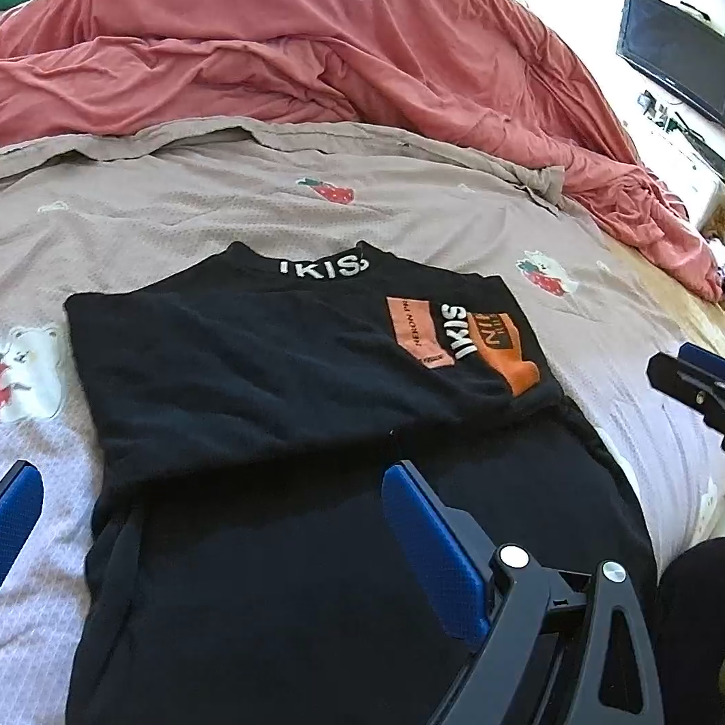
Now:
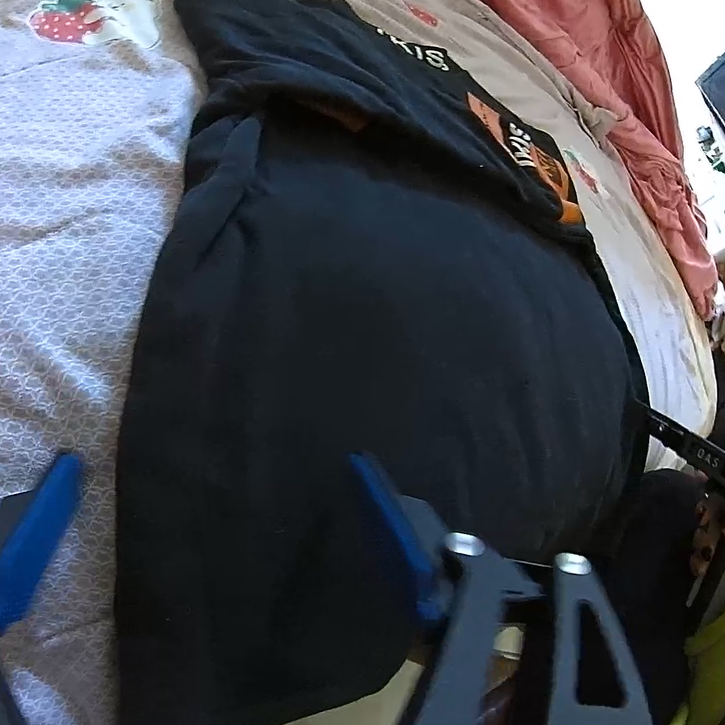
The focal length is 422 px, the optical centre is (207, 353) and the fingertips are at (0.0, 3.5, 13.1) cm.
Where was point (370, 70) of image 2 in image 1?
[254, 380]
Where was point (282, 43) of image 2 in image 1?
[160, 386]
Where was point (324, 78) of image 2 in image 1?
[194, 439]
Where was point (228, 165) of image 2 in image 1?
[112, 582]
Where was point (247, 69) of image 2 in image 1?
[122, 457]
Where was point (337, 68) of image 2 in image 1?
[215, 401]
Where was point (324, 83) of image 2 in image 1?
[193, 451]
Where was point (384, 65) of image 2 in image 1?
[271, 357]
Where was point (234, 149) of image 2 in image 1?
[117, 562]
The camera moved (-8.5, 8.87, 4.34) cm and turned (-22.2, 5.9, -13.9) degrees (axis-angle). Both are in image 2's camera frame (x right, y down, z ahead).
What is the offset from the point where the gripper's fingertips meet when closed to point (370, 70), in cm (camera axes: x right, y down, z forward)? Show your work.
Match in image 1: (254, 380)
Lens distortion: too large to triangulate
Depth ≈ 19.2 cm
Right of the camera ≈ 9.5 cm
Down from the camera ≈ -16.5 cm
From the fingertips = (right, down, depth) - fingertips = (9.5, -16.5, 19.2) - (0.0, 3.5, 13.1) = (9.5, -20.0, 6.1) cm
Is that point where the fingertips would close? no
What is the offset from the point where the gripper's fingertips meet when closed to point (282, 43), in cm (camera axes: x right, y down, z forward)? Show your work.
Match in image 1: (160, 386)
Lens distortion: too large to triangulate
Depth ≈ 18.4 cm
Right of the camera ≈ 4.1 cm
Down from the camera ≈ -17.1 cm
From the fingertips = (right, down, depth) - fingertips = (4.1, -17.1, 18.4) - (0.0, 3.5, 13.1) = (4.1, -20.6, 5.3) cm
Is that point where the fingertips would close? no
